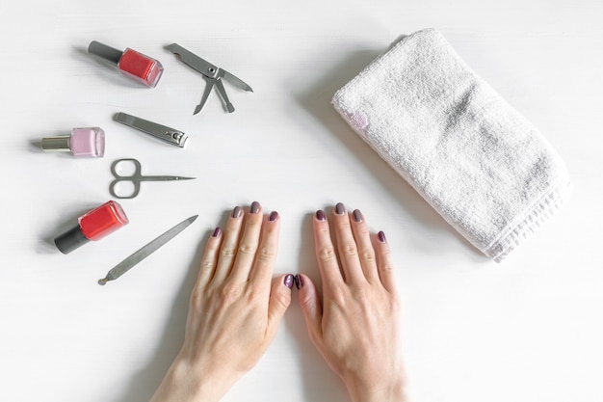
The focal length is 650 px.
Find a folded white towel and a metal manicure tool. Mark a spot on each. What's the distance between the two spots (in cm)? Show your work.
Folded white towel: pixel (457, 143), depth ≈ 63.0 cm
Metal manicure tool: pixel (145, 251), depth ≈ 65.0 cm
Gap across the image ≈ 32.6 cm
Depth gap = 65.0 − 63.0 = 2.0 cm
Straight-line distance = √(gap across the image² + depth gap²) = √(32.6² + 2.0²) = 32.7 cm
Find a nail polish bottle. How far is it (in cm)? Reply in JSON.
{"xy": [92, 227], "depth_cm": 63.0}
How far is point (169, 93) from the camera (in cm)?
66.7
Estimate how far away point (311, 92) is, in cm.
66.9
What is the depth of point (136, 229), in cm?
65.5
